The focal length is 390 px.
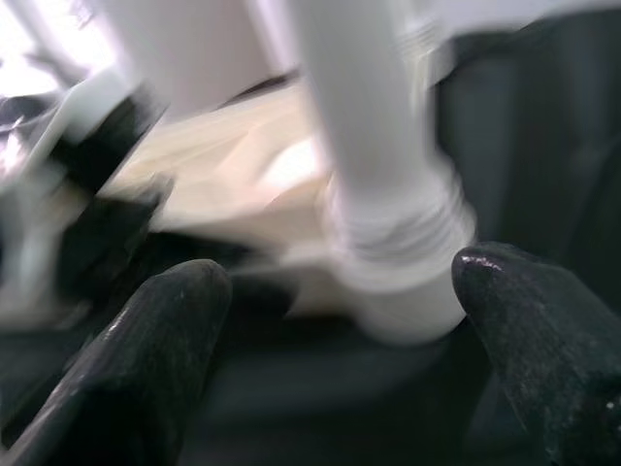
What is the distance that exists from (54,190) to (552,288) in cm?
15.7

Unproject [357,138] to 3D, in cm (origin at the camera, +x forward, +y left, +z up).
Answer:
(14.3, -1.7, 3.3)

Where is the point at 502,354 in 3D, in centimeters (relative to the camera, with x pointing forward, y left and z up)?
(7.8, -3.8, -2.5)

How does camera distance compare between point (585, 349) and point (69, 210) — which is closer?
point (585, 349)

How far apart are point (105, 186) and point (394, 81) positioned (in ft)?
0.39

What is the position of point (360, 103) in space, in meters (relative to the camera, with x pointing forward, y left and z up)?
(0.136, -0.017, 0.043)

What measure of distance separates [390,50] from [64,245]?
137mm

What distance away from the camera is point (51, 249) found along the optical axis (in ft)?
0.48

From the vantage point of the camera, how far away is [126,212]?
16.0cm

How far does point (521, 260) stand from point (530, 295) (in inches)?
0.49

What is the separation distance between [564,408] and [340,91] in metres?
0.11

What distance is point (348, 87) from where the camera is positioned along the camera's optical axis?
0.13 meters

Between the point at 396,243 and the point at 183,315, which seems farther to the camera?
the point at 396,243

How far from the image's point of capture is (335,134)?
144 millimetres

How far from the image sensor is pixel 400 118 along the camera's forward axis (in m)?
0.14

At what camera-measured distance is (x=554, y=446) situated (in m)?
0.06

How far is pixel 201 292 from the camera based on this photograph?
0.08 metres

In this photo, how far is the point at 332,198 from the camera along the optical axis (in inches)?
6.57

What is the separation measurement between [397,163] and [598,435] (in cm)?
10.7

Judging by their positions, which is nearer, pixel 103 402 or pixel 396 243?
pixel 103 402

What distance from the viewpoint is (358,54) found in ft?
0.42
